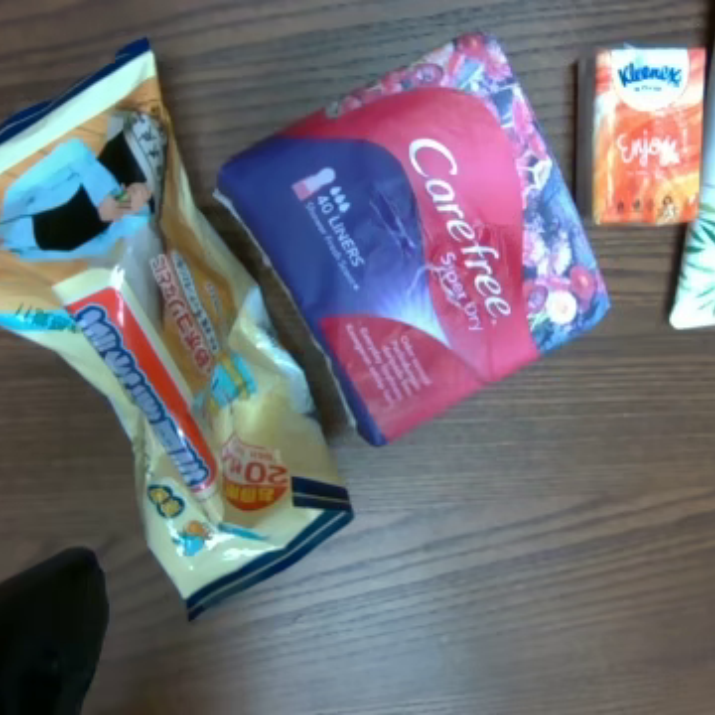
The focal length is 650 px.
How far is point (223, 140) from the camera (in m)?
0.286
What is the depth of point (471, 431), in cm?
33.7
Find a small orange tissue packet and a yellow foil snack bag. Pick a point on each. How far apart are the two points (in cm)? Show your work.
Small orange tissue packet: pixel (638, 82), depth ~ 27.9 cm
Yellow foil snack bag: pixel (60, 239), depth ~ 22.0 cm
Offset across the image ~ 23.1 cm
Depth offset = 27.9 - 22.0 = 5.9 cm
Straight-line distance = sqrt(offset across the image**2 + depth offset**2) = sqrt(23.1**2 + 5.9**2) = 23.8 cm
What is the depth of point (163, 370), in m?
0.230
